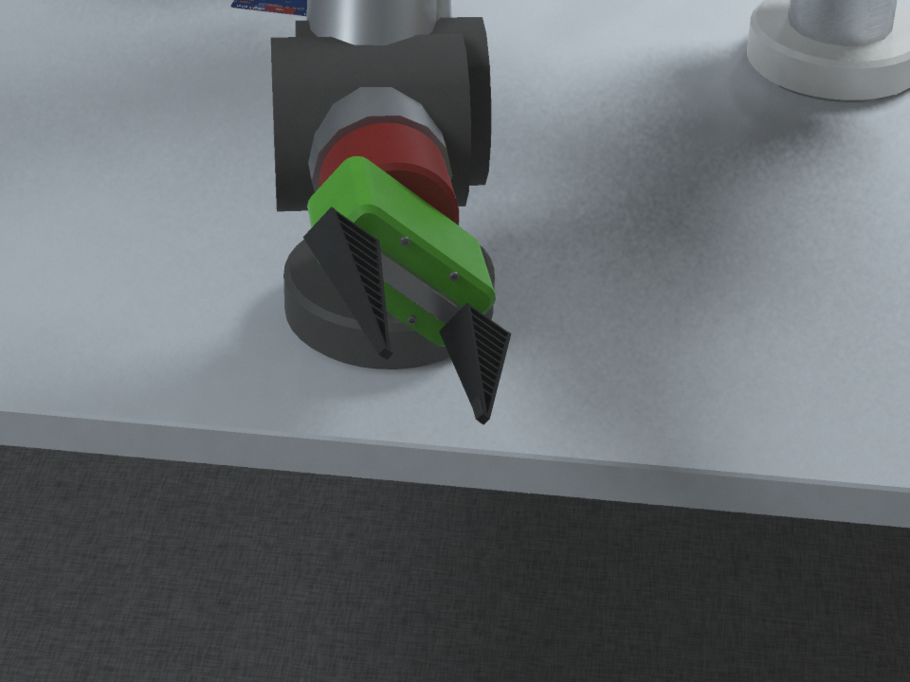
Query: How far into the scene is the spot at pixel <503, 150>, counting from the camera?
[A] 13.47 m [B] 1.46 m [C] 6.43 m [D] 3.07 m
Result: B
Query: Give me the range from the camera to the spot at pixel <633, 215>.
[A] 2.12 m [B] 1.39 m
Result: B
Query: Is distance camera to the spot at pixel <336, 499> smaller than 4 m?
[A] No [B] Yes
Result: B
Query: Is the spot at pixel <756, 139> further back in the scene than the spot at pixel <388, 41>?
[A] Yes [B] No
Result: A
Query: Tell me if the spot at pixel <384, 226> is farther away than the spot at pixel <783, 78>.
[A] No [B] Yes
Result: A
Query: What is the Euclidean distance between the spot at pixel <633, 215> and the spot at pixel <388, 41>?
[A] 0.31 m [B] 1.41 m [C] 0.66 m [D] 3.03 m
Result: A
